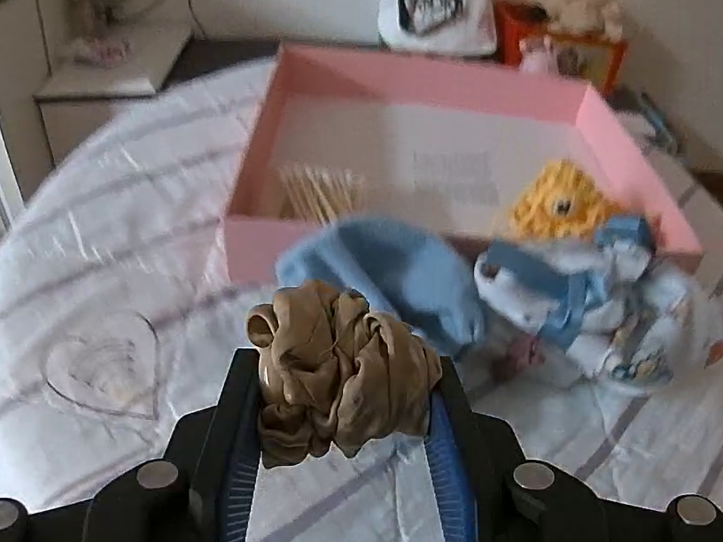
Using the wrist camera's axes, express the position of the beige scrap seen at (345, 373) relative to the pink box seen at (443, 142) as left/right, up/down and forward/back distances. Left by 90 mm, down by 111 mm and back by 382 mm
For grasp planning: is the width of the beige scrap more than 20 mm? Yes
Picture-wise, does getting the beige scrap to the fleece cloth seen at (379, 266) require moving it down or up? Up
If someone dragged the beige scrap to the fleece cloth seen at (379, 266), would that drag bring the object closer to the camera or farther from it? Farther
